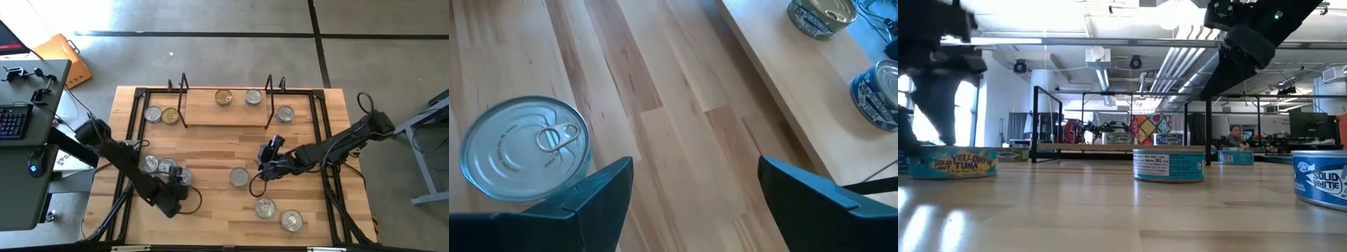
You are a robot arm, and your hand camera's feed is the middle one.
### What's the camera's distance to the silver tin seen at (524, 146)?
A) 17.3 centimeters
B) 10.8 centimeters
A

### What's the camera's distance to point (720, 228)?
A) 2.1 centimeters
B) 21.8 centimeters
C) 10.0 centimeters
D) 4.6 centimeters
B

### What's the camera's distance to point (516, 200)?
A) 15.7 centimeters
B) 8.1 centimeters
A

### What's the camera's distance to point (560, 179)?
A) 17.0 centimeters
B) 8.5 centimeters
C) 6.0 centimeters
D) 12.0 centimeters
A

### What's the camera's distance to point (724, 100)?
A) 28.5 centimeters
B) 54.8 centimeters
A

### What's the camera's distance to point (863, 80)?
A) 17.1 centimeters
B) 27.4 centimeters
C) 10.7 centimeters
B

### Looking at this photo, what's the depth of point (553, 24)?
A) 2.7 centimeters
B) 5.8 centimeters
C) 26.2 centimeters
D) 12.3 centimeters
C

